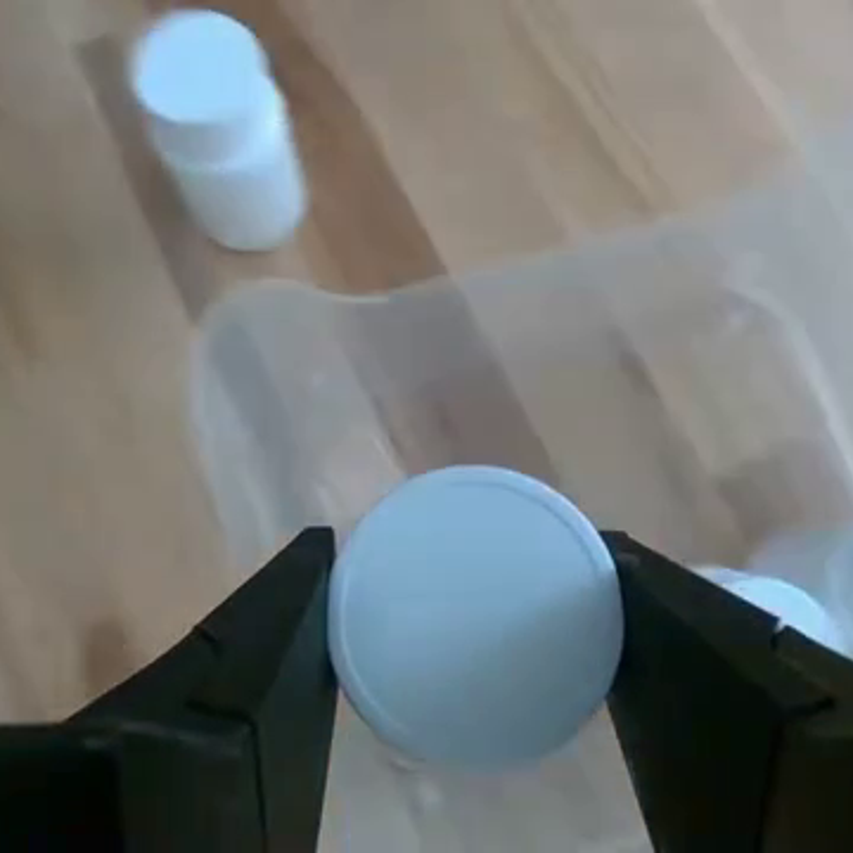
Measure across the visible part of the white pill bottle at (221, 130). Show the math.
True size ≈ 3.9 cm
Endpoints: (157, 153), (284, 109)
Size in the image = √((284 − 157)² + (153 − 109)²) = 134 px
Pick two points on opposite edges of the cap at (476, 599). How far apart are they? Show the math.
True size ≈ 3.4 cm
Endpoints: (476, 467), (476, 766)
Size in the image = 766 − 467 = 299 px
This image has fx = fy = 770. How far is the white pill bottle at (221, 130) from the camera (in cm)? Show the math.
Distance from the camera = focal length × true size / size in the image = 770 × 3.9 / 134 = 22.4 cm
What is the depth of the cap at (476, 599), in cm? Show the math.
Distance from the camera = focal length × true size / size in the image = 770 × 3.4 / 299 = 8.8 cm
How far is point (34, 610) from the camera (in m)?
0.245
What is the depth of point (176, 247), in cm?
27.4
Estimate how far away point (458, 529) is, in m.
0.092
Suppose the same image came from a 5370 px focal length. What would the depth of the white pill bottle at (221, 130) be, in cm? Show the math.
Distance from the camera = focal length × true size / size in the image = 5370 × 3.9 / 134 = 156.3 cm
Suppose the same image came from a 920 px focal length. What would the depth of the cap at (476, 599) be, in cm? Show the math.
Distance from the camera = focal length × true size / size in the image = 920 × 3.4 / 299 = 10.5 cm
